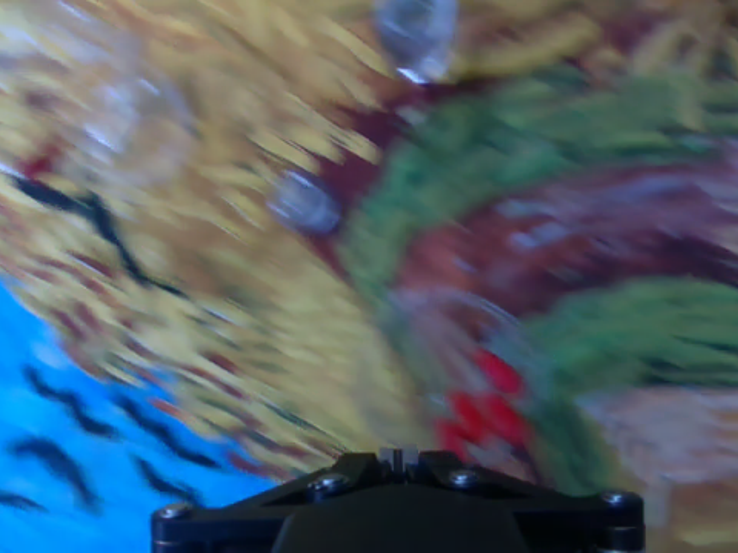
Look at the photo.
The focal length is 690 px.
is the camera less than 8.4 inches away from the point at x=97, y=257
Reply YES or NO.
NO
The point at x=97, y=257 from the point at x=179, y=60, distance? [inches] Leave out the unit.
5.2
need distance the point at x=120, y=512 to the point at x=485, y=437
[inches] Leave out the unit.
9.1
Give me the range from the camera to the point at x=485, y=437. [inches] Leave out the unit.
16.8
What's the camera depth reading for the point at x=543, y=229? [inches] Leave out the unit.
16.6
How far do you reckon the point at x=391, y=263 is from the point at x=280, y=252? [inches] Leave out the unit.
2.7
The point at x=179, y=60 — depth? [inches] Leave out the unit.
17.2
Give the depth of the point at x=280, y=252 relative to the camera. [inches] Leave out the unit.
17.1
